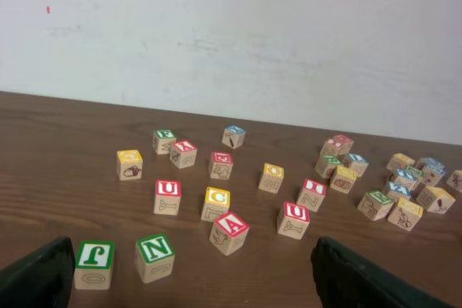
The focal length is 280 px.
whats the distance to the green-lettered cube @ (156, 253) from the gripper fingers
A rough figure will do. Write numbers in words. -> One hundred seventy-five millimetres.
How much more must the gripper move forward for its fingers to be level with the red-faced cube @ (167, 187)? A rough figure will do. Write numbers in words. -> Two hundred eighteen millimetres.
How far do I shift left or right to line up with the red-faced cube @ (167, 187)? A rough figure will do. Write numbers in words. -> Twenty-nine millimetres to the left.
